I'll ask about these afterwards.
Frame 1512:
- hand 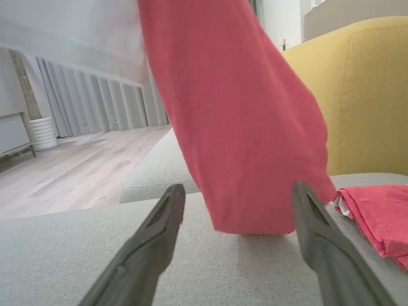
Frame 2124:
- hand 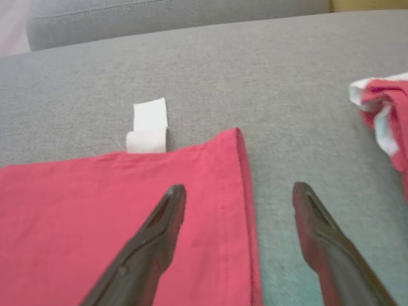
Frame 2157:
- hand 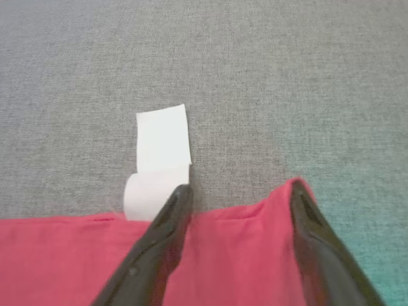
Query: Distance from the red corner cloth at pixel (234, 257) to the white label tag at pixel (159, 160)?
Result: About 2.2 in
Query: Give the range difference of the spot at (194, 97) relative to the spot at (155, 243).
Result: About 2.3 in
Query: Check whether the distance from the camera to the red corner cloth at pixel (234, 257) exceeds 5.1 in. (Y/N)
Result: N
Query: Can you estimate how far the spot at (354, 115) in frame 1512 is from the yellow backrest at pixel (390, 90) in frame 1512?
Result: About 3.7 in
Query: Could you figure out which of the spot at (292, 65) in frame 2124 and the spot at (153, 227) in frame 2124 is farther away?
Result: The spot at (292, 65) in frame 2124
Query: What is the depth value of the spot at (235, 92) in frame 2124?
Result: About 8.5 in
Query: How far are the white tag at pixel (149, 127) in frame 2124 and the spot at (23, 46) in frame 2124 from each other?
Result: About 49.6 in
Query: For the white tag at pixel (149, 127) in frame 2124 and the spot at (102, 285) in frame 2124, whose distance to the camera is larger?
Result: The white tag at pixel (149, 127) in frame 2124
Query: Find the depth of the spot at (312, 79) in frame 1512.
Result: About 28.2 in
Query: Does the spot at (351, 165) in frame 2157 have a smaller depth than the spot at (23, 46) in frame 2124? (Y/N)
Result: Y
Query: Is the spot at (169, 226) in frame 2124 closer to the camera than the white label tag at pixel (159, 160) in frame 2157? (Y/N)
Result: Y
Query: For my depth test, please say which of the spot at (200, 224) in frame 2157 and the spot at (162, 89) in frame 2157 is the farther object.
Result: The spot at (162, 89) in frame 2157
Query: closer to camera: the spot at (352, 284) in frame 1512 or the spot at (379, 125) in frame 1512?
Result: The spot at (352, 284) in frame 1512
